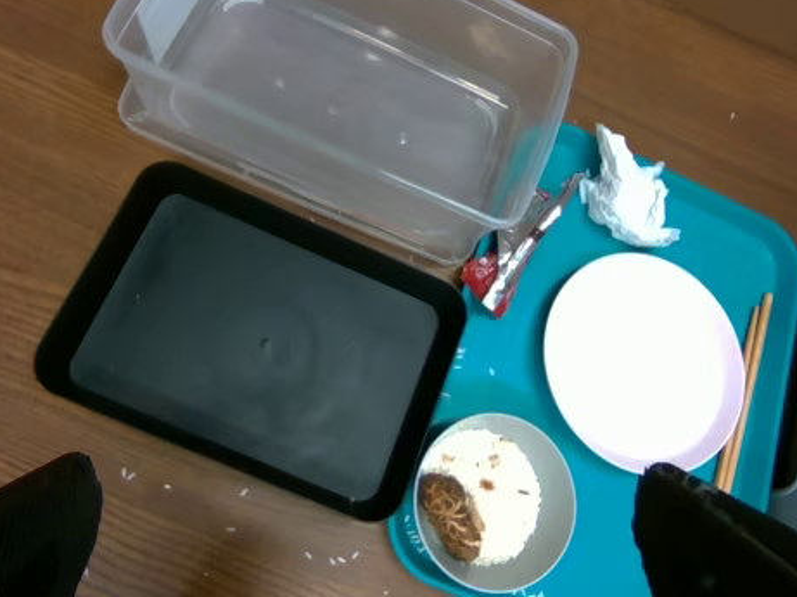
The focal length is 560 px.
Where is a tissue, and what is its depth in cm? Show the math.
Location: (623, 196)
Edge pixels: (608, 226), (647, 167)
Size in pixels = sqrt((647 - 608)^2 + (226 - 167)^2) = 71 px
Physical size ≈ 6.1 cm
Distance from the camera = focal length * physical size / size in pixels = 560 * 6.1 / 71 = 48.1 cm
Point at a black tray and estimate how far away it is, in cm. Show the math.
Location: (248, 334)
Edge pixels: (89, 266), (430, 412)
Size in pixels = sqrt((430 - 89)^2 + (412 - 266)^2) = 371 px
Physical size ≈ 28.2 cm
Distance from the camera = focal length * physical size / size in pixels = 560 * 28.2 / 371 = 42.6 cm
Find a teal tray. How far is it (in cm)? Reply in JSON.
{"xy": [735, 250], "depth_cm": 53.7}
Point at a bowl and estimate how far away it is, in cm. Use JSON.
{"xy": [559, 499], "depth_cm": 42.2}
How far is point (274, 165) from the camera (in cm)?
43.9
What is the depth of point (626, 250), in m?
0.51
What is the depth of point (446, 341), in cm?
45.6
